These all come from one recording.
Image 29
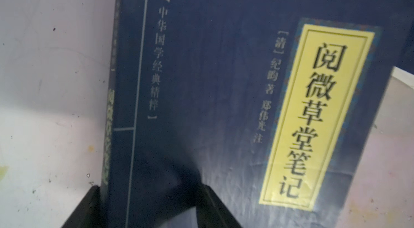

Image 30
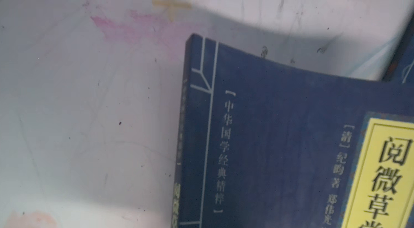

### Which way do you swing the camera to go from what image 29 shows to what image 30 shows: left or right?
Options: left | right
left

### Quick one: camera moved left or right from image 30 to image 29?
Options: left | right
right

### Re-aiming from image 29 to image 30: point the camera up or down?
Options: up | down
up

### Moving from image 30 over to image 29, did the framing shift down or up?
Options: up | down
down

